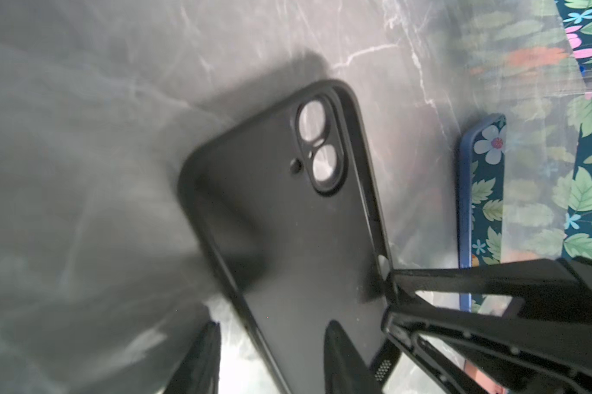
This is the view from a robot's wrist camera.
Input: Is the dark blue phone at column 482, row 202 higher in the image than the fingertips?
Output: Yes.
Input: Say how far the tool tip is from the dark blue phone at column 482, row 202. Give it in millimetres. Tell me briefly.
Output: Estimated at 203 mm.
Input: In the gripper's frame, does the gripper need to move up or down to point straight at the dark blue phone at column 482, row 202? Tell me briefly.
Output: It's down in the gripper's frame.
